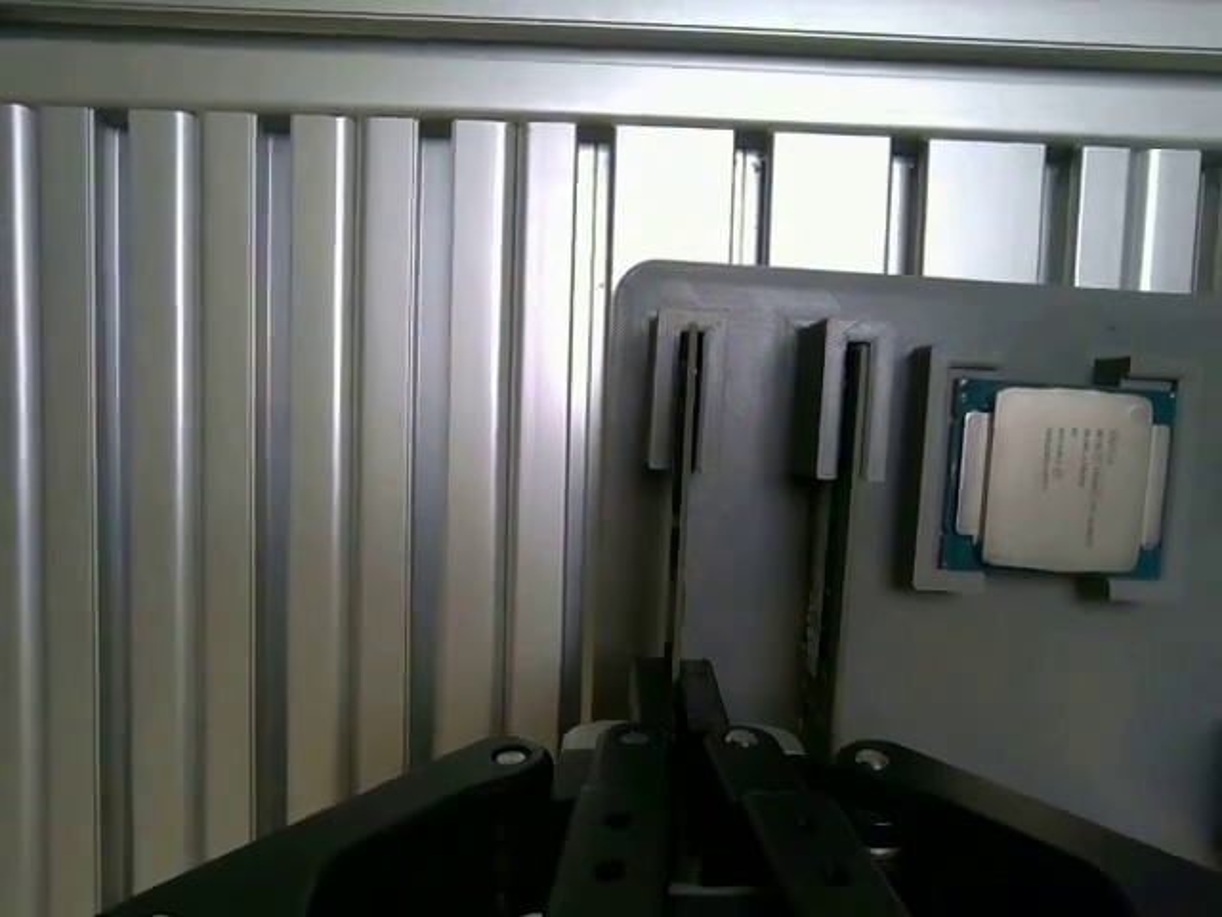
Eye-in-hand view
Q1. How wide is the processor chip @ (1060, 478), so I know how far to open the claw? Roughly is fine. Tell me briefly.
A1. Close to 5 centimeters.

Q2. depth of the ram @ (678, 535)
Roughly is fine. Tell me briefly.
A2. The camera is 17 centimeters from the ram @ (678, 535).

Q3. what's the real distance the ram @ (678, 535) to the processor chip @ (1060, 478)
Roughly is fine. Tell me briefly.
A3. About 9 centimeters.

